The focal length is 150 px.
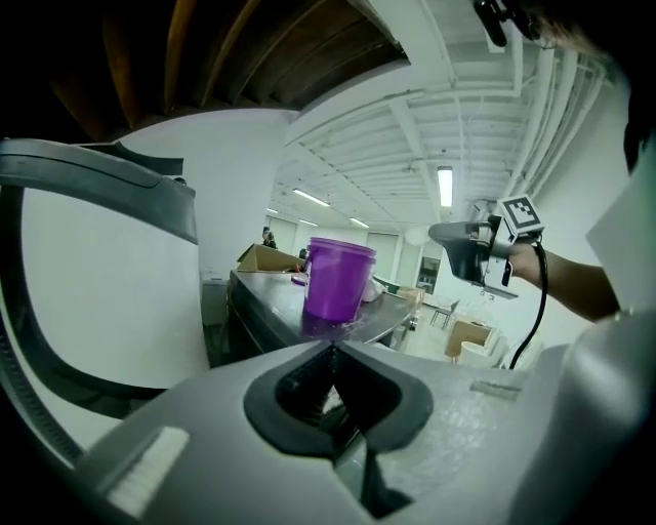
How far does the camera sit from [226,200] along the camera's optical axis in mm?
1138

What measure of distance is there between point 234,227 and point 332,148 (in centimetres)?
192.0

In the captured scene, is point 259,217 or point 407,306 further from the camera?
point 259,217

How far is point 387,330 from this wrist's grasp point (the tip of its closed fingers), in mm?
247

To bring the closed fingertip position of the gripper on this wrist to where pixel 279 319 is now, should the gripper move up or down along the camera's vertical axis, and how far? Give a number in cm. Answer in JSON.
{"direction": "down", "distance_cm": 4.7}

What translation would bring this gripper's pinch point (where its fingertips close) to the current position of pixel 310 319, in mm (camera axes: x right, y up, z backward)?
(-46, -56, -190)

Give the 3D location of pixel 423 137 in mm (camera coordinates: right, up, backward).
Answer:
(1154, 1554, -1394)

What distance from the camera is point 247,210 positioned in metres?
1.325

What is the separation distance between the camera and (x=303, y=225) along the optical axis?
4.687 meters

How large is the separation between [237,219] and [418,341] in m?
3.242

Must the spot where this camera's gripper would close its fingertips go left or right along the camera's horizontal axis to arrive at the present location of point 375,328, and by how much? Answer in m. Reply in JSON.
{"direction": "right", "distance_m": 0.091}

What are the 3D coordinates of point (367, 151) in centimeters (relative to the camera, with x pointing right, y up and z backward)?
(57.5, 171.4, -198.6)

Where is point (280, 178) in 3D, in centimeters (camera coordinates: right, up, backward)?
(-118.9, 209.7, -338.9)

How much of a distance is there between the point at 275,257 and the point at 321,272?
0.864 metres

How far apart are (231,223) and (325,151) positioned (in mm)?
1937

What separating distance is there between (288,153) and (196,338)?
9.768 feet

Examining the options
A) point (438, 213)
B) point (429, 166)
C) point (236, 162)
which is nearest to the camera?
point (236, 162)

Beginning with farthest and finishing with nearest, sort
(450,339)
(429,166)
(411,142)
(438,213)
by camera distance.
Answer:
(438,213)
(450,339)
(429,166)
(411,142)

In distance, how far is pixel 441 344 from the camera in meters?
2.323

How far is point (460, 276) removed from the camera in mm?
230

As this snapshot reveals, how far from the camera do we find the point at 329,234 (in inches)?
189.55

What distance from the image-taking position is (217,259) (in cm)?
121.3

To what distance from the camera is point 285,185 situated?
3.686 meters

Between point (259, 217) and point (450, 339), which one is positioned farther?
point (450, 339)

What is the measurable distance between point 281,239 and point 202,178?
3570 millimetres

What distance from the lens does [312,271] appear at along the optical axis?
31.9cm

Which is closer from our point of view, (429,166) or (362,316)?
(362,316)
